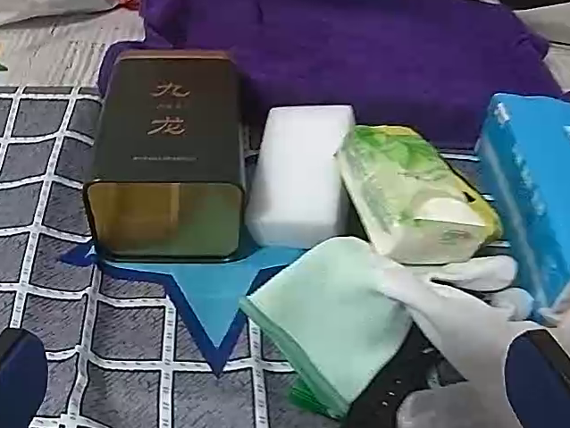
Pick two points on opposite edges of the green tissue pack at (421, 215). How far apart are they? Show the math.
Physical size ≈ 8.6 cm
Edges: (346, 137), (465, 261)
Size in the image = √((465 − 346)² + (261 − 137)²) = 172 px
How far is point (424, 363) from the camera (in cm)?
23.9
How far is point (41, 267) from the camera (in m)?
0.277
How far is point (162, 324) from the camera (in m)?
0.266
